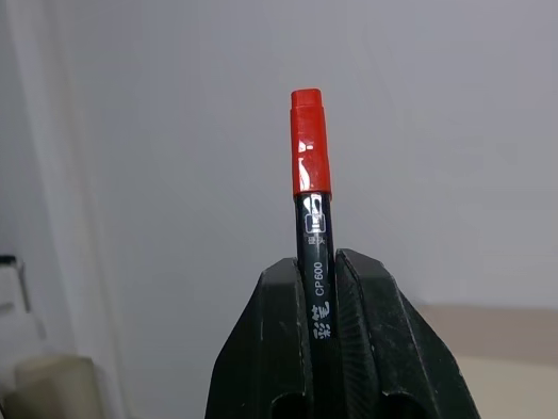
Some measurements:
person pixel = Person not visible
nearer item, the red-orange marker vs the spot at pixel 342,323 = spot at pixel 342,323
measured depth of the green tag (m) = Not in frame
range to the spot at pixel 447,381 (m) = 0.06
